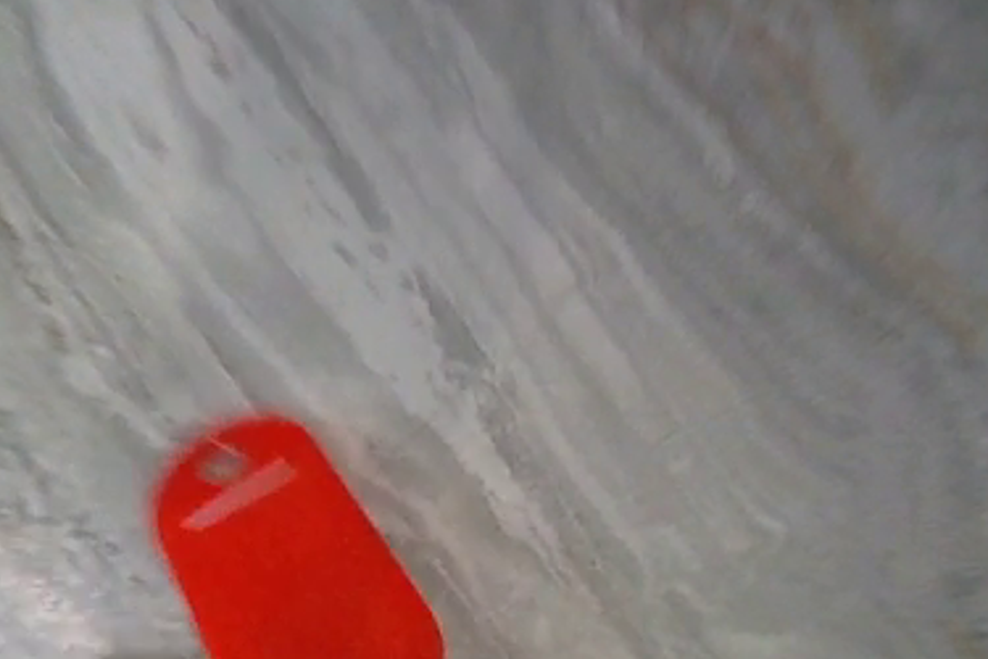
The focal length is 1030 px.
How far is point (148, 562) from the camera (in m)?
0.131
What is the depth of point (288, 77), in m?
0.125
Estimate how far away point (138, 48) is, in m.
0.128
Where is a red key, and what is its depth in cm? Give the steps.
Pixel: (296, 597)
Endpoints: (209, 652), (382, 537)
Size in pixels = √((382 - 209)² + (652 - 537)²) = 208 px
True size ≈ 2.4 cm
Depth = focal length · true size / size in pixels = 1030 · 2.4 / 208 = 11.9 cm
